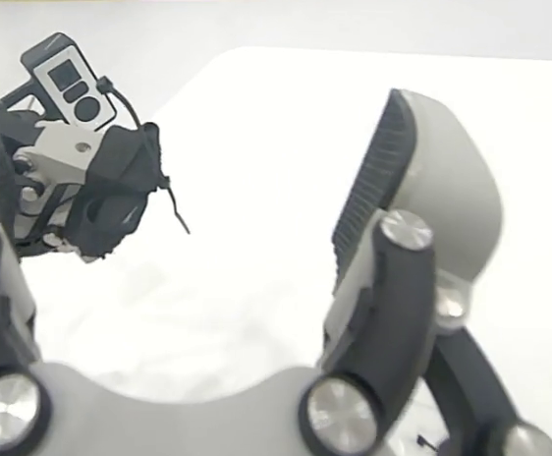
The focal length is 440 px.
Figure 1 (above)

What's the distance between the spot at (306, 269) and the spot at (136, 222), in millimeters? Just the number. 260
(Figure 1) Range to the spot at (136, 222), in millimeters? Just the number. 165
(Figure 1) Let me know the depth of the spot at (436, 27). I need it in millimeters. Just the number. 1896
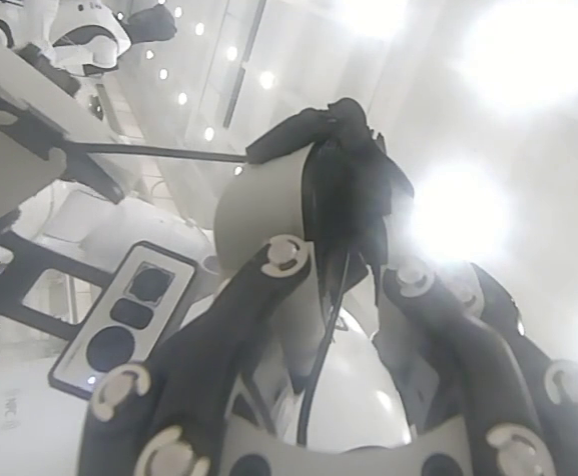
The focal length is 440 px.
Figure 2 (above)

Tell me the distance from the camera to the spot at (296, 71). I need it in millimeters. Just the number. 4645
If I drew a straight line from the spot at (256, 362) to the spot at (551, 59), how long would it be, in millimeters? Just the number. 2604
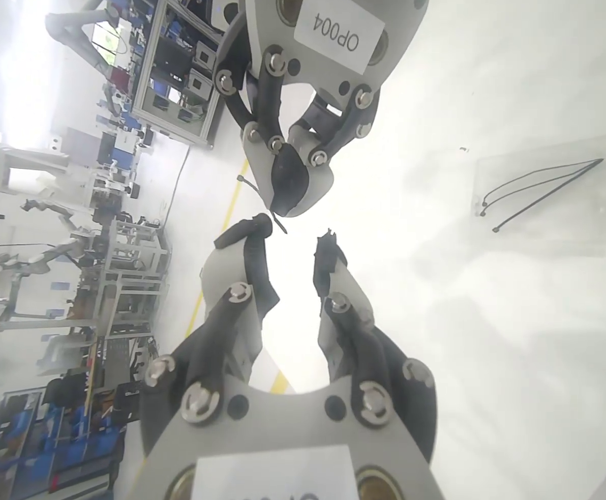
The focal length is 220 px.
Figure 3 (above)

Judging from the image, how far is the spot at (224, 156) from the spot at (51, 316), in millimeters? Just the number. 3781
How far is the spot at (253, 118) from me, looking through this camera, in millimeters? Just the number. 116
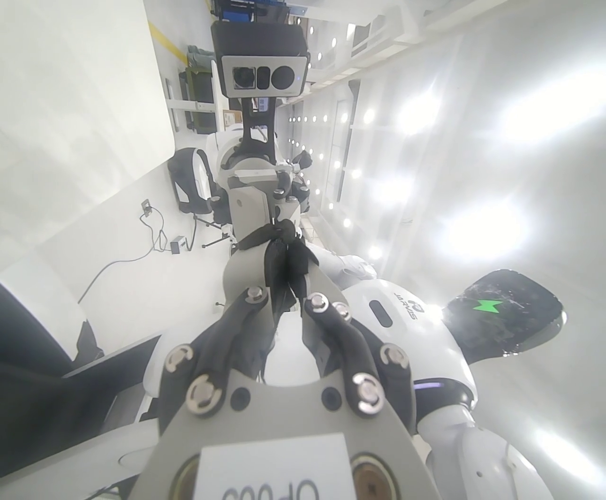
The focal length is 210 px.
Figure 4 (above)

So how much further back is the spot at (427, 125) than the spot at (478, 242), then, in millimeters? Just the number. 521
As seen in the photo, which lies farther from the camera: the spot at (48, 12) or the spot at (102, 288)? spot at (102, 288)
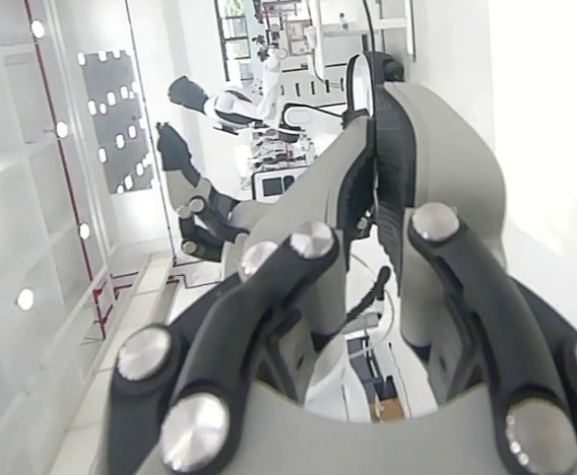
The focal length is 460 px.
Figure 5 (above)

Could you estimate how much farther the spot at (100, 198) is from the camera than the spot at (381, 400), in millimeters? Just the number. 2811
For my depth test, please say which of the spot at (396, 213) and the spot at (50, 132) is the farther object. spot at (50, 132)
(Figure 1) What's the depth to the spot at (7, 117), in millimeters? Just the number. 155
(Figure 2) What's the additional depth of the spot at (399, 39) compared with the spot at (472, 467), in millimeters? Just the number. 3008
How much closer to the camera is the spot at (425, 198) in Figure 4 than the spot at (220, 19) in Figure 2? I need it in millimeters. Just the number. 2579
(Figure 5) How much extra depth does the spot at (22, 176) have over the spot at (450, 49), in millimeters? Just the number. 4066
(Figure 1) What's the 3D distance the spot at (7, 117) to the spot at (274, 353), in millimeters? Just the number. 270
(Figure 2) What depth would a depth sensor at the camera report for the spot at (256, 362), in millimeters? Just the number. 93
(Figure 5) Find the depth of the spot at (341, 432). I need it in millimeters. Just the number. 67
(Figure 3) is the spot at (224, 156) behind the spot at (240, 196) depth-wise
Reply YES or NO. YES
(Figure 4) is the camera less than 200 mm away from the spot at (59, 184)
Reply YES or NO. NO
